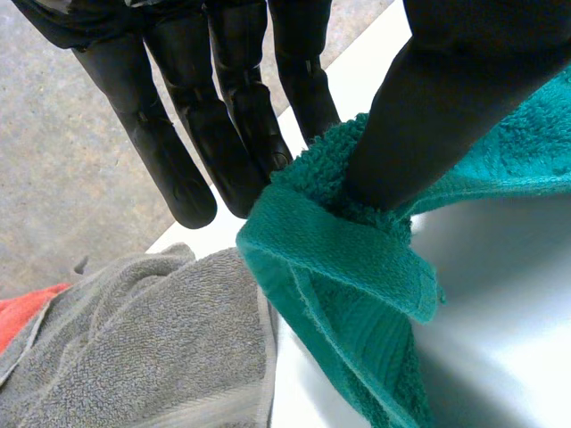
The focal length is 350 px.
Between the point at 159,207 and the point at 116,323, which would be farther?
the point at 159,207

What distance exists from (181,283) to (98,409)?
0.100m

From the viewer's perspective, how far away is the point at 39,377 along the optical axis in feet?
0.983

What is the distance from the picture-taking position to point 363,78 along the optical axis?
55.9cm

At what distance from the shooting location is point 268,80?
710 millimetres

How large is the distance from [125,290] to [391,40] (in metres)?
0.573

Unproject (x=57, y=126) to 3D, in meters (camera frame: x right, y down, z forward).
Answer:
(-0.376, -0.149, 0.570)

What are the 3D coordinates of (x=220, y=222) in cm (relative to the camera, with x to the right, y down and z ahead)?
(-9.9, 0.8, 52.8)

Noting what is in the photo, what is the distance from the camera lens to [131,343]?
250 millimetres

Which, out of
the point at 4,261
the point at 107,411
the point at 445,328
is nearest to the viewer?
the point at 445,328

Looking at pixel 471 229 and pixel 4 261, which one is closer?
pixel 471 229

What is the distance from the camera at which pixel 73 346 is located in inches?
11.09

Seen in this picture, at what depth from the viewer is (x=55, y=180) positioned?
1.924ft

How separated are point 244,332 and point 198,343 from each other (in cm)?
3.6

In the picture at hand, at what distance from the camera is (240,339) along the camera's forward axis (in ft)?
0.888

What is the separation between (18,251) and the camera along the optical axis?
58.5cm

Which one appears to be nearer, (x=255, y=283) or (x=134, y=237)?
(x=255, y=283)

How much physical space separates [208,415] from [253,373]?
1.70 inches

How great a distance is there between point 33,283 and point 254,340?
21.11 inches

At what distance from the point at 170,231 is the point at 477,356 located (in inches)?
22.92

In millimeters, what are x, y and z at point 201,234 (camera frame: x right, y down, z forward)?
(-132, 28, 544)

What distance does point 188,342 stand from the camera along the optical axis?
0.868 feet

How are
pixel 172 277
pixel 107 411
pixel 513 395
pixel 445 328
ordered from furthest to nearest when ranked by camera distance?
pixel 172 277
pixel 107 411
pixel 445 328
pixel 513 395
